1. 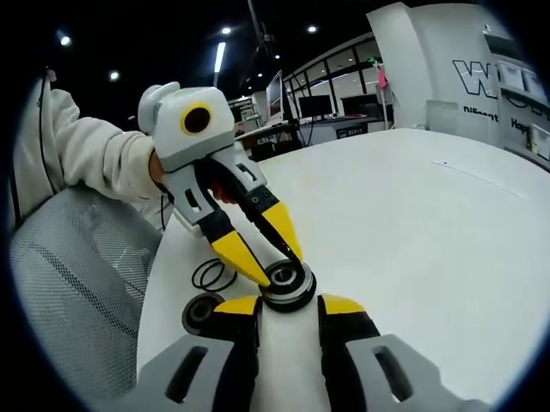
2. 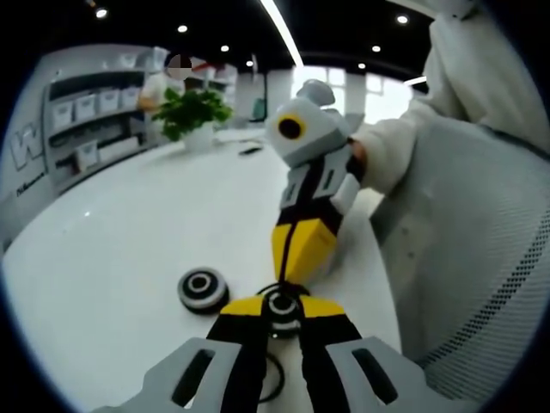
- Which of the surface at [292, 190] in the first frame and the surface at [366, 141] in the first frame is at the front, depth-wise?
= surface at [292, 190] in the first frame
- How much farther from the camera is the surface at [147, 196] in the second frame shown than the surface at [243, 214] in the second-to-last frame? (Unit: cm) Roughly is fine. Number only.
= 4
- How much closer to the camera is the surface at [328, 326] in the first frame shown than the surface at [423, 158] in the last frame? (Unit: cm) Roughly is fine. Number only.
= 12
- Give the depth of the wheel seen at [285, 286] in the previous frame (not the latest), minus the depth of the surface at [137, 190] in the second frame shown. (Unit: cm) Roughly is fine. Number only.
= -24
